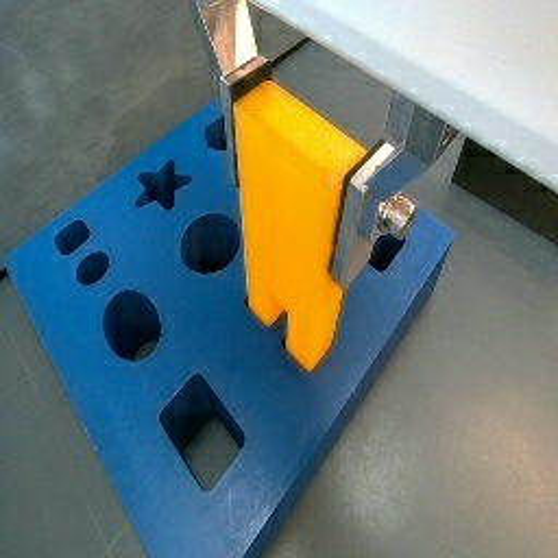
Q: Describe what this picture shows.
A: A metal gripper holds a yellow-orange block over a blue board with holes of various shapes, including a star, an oval and a diamond-like opening, on a grey surface.
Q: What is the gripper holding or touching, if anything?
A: The gripper is holding a yellow-orange block with a notch in its lower end.
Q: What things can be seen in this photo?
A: A blue board with shaped holes, a yellow-orange block, metal gripper fingers, part of a white object at the top and a grey surface are in view.
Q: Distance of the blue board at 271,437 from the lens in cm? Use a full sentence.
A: The blue board at 271,437 is at a depth of 17.1 cm.
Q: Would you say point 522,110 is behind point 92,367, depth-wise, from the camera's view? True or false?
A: false
